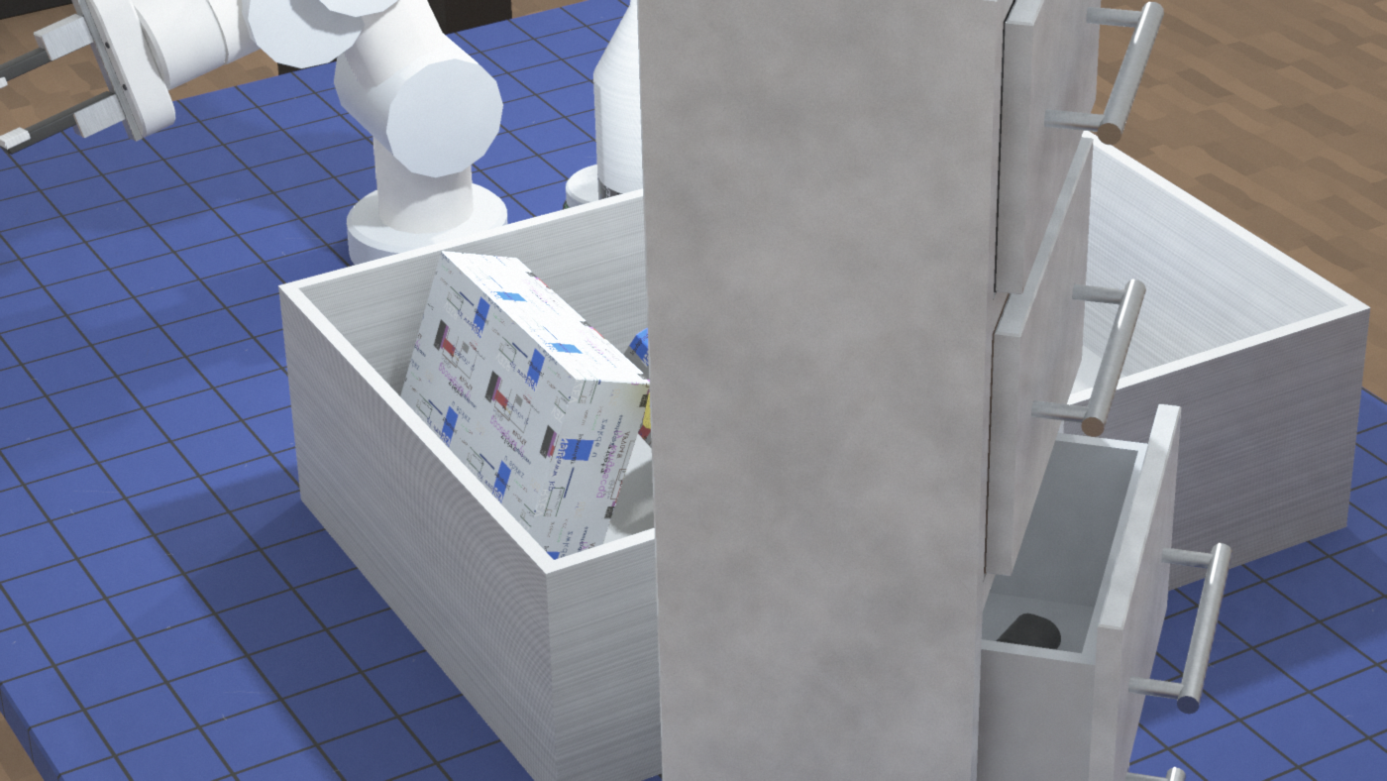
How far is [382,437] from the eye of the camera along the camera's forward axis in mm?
1862

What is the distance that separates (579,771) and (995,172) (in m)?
0.611

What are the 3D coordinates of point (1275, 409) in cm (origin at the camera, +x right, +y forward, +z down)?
(37.8, 191.2, 1.3)

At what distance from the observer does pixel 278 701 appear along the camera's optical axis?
73.01 inches

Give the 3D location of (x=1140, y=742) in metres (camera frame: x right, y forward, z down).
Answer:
(0.274, 1.799, 0.215)

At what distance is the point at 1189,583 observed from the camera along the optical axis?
1946 mm

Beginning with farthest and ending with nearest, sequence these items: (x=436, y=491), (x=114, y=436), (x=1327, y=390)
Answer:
(x=114, y=436)
(x=1327, y=390)
(x=436, y=491)

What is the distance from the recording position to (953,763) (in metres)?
1.419

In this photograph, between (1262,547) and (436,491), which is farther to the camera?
(1262,547)

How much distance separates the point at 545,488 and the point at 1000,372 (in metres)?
0.585

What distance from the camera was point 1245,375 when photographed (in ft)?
6.179

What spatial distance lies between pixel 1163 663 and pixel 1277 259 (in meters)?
0.297

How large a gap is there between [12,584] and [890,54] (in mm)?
950

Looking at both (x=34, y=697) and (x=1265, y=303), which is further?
(x=1265, y=303)

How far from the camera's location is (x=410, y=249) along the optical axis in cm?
230.6

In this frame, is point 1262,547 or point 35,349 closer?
point 1262,547

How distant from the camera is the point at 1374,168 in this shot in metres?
4.060

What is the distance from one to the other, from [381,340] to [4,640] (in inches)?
12.75

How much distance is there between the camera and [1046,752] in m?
1.436

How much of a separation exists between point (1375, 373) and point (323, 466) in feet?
6.317

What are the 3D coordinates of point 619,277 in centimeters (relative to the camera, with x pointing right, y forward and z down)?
(-5.3, 209.7, -8.1)

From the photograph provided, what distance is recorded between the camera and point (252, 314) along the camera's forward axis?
7.514 ft

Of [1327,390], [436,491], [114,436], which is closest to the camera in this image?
[436,491]
